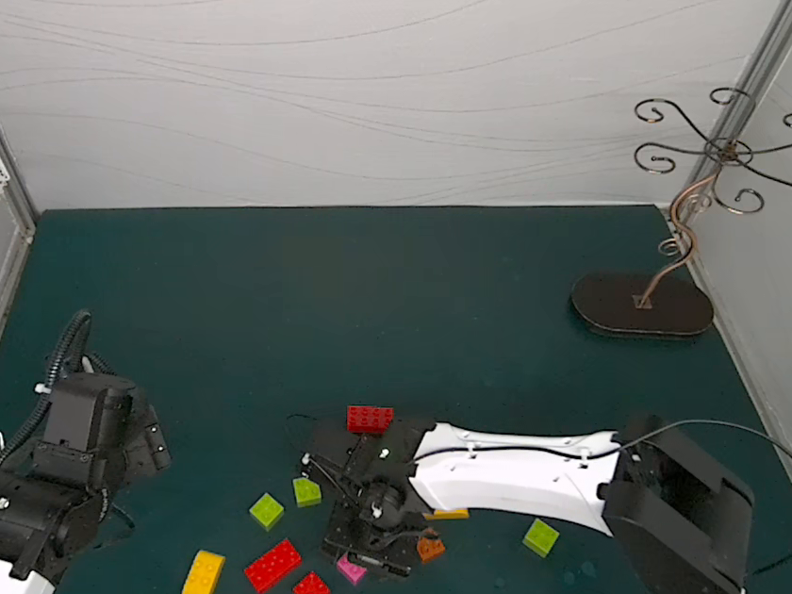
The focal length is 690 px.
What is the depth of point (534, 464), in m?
0.54
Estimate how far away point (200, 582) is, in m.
0.82
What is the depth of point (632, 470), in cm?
51.8
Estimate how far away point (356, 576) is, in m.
0.83
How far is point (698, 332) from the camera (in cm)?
106.1
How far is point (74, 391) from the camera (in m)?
0.55
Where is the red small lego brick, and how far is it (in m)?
(312, 591), 0.813 m
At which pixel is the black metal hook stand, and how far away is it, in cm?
(618, 302), 110.0 cm
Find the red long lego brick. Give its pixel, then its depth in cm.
(269, 571), 82.6 cm
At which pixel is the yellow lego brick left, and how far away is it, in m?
(206, 568), 0.832 m
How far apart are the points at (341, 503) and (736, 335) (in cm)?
75.8
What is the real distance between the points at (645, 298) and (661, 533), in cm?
69.4
